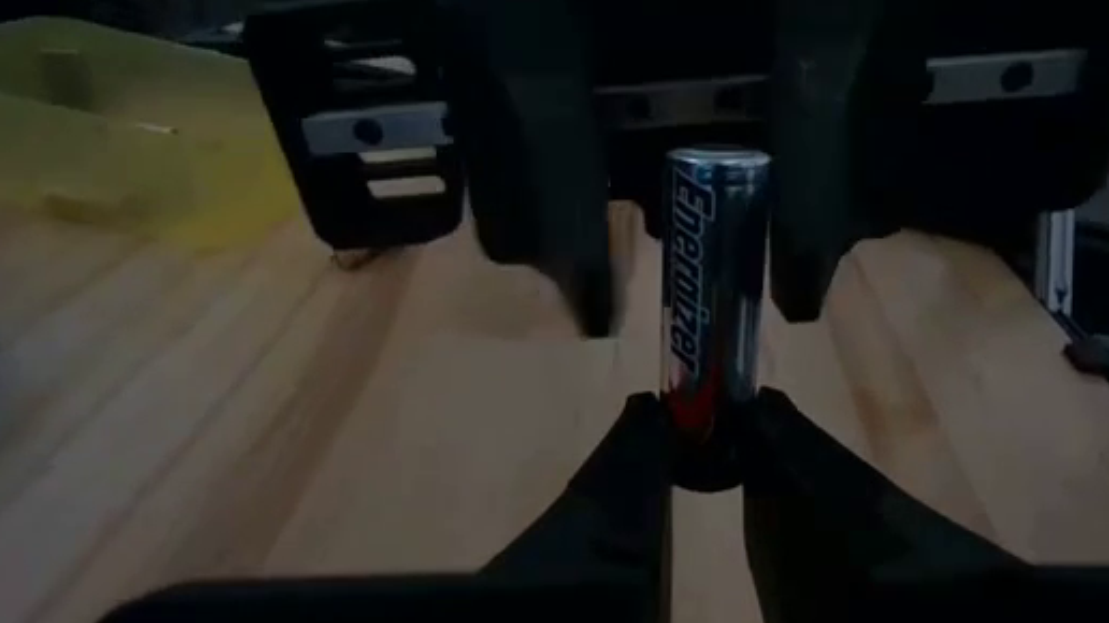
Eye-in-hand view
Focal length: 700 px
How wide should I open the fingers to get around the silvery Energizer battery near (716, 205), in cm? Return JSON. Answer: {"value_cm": 1.3}
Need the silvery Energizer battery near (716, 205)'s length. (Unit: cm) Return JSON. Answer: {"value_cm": 3.9}
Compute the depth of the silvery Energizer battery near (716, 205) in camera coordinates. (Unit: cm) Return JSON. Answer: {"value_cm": 9.2}
